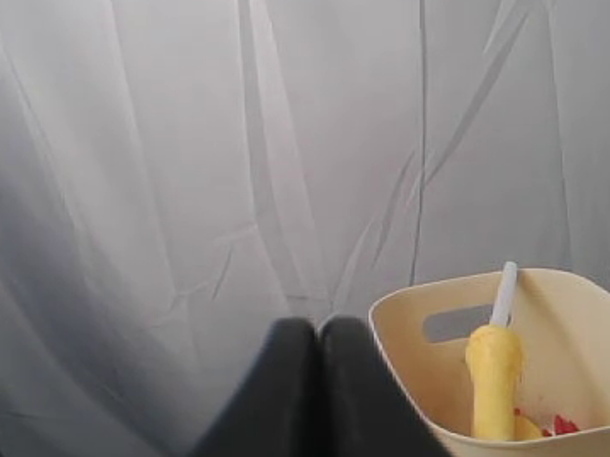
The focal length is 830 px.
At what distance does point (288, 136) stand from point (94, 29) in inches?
8.17

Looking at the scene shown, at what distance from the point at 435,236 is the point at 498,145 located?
112mm

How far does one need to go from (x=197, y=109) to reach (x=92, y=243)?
0.178 m

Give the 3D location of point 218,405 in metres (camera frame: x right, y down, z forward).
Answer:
(-0.093, 0.189, 0.923)

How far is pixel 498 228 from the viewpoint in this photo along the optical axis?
0.855 meters

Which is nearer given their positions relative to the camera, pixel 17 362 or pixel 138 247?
pixel 138 247

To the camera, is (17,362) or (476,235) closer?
(476,235)

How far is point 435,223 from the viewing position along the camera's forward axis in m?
0.845

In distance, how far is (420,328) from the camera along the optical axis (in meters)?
0.700

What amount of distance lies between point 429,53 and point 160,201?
11.81 inches

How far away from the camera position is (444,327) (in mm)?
737

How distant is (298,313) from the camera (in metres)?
0.870

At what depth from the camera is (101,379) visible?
97.0cm

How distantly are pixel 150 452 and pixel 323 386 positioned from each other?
0.993 metres

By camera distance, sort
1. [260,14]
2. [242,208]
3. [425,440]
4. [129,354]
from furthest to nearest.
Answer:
[129,354], [242,208], [260,14], [425,440]

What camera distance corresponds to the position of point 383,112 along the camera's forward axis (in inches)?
31.71

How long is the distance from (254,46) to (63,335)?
0.394m

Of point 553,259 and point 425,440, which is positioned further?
point 553,259

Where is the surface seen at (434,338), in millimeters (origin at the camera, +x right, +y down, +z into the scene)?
(112, 95, 735)

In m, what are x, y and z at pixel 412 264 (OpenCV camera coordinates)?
(0.109, 0.036, 0.857)

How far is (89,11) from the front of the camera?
0.767 metres

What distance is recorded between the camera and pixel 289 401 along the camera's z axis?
93 millimetres

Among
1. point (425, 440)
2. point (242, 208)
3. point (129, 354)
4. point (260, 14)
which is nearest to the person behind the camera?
point (425, 440)
